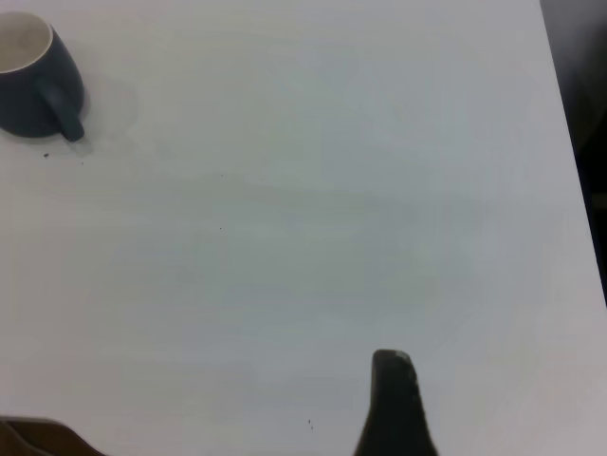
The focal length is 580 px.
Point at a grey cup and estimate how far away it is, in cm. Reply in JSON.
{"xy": [33, 80], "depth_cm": 49.7}
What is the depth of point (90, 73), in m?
0.607
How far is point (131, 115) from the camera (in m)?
0.582
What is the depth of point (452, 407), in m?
0.451
